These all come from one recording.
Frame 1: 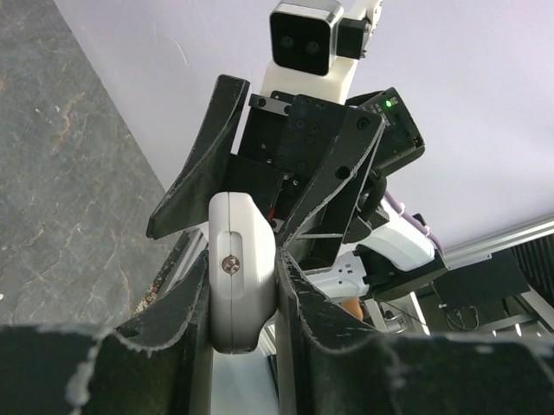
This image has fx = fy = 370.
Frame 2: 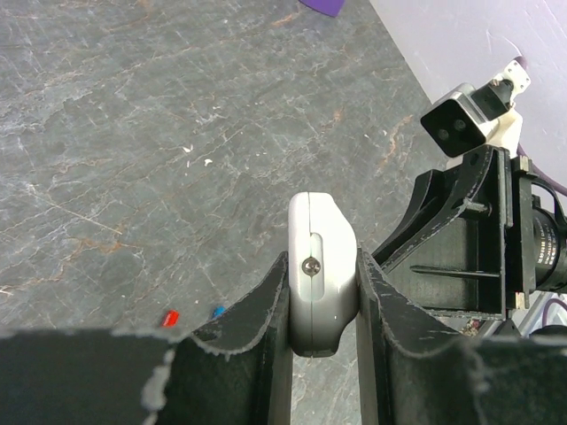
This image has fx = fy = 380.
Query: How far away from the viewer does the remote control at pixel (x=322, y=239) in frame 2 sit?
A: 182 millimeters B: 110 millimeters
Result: B
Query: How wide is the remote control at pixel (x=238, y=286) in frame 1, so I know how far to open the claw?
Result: 19 millimeters
